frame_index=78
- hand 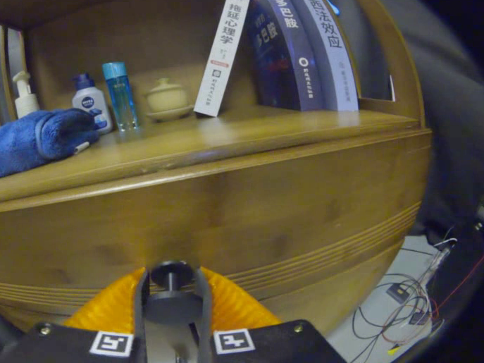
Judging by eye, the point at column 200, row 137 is 6.5 inches from the camera.
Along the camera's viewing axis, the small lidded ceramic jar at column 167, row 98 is 12.8 inches out.
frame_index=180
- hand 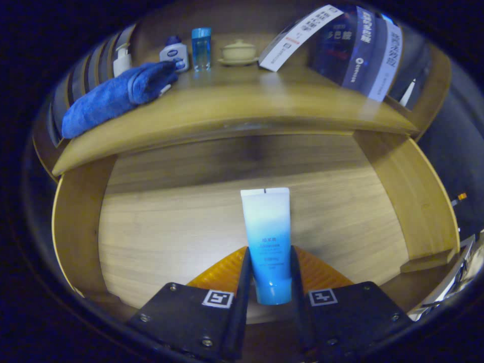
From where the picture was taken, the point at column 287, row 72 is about 8.8 inches away.
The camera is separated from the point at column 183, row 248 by 7.2 inches.
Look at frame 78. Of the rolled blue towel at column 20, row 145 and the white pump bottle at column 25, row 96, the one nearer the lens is the rolled blue towel.
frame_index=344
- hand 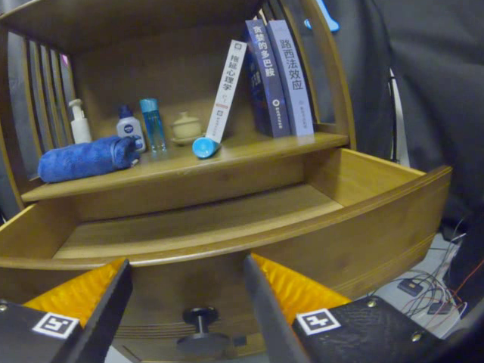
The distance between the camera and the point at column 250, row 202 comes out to 18.0 inches.
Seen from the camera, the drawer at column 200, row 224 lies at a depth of 15.9 inches.
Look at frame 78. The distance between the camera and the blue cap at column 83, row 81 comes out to 11.9 inches.
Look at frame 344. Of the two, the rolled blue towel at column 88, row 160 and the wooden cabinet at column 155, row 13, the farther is the wooden cabinet.
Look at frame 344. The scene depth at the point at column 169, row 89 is 23.6 inches.
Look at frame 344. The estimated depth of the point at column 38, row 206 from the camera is 11.5 inches.
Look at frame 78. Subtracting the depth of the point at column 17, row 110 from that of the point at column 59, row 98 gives 3.8 inches.
